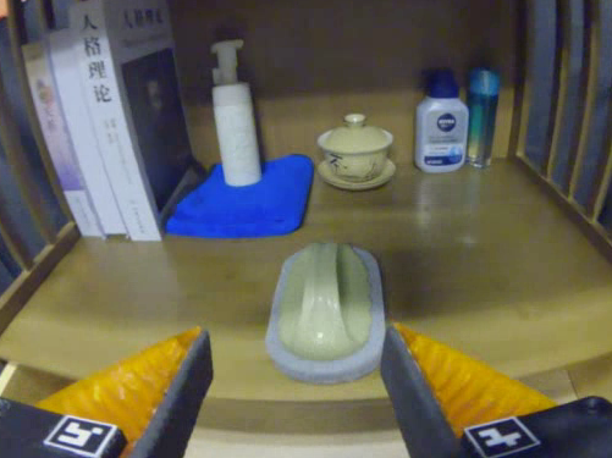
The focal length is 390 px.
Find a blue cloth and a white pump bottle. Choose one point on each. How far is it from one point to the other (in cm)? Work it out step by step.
Blue cloth: pixel (221, 213), depth: about 37.1 cm
White pump bottle: pixel (231, 93), depth: about 40.7 cm
Offset across the image: about 14.2 cm
Depth offset = 40.7 - 37.1 = 3.6 cm
Distance = sqrt(offset across the image^2 + depth offset^2) = sqrt(14.2^2 + 3.6^2) = 14.6 cm
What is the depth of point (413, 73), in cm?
43.0
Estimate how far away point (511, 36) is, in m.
0.396
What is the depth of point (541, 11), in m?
0.338
